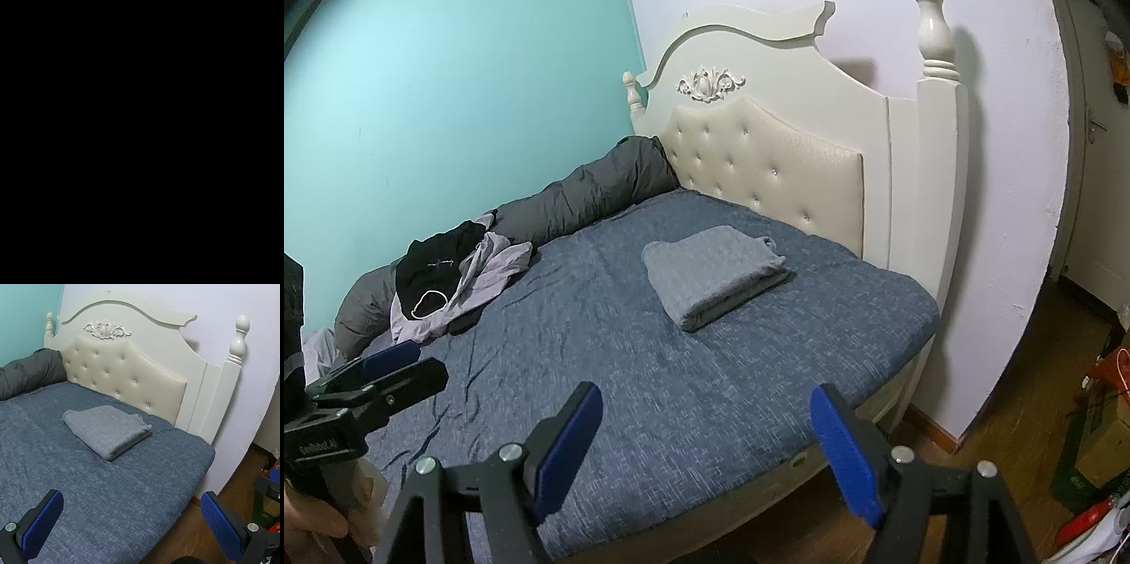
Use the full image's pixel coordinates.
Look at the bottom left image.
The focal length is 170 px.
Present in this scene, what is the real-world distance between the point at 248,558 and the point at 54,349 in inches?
56.05

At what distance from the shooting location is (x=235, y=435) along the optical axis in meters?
0.69

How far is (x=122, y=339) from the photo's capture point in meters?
0.76

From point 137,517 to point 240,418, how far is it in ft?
1.97

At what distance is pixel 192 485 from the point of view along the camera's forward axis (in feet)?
1.56

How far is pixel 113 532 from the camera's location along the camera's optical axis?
0.31 meters

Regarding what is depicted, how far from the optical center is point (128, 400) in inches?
34.45

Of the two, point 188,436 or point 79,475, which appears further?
point 188,436

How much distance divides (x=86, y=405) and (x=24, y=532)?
79.6 centimetres

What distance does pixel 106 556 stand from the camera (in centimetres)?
25.8

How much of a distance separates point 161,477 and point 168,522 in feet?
0.47

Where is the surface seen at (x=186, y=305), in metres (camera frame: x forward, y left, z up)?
(0.626, -0.225, 0.569)

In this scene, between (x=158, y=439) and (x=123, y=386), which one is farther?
(x=123, y=386)

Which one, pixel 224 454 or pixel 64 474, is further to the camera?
pixel 224 454

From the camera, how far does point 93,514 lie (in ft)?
1.14

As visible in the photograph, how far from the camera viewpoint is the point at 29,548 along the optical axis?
0.05m

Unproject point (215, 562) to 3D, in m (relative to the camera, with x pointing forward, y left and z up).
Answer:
(0.611, -0.438, -0.742)
